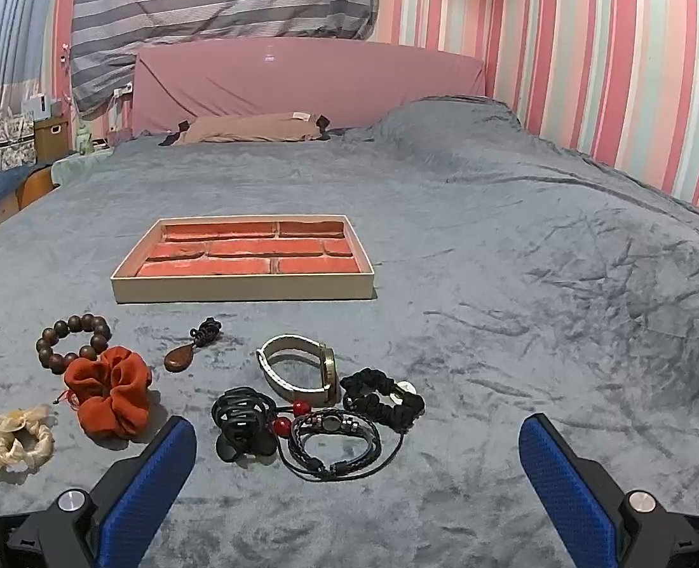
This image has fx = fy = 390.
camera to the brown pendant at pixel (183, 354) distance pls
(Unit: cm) Roughly 35.5 cm from the viewpoint.
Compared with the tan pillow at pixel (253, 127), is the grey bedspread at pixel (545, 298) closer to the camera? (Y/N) Y
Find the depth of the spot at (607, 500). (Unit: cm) Its depth is about 6.4 cm.
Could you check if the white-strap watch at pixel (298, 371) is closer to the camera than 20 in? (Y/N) Y
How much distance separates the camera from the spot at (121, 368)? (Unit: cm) Roughly 26.4 cm from the viewpoint.
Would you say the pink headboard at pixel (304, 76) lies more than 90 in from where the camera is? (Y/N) N
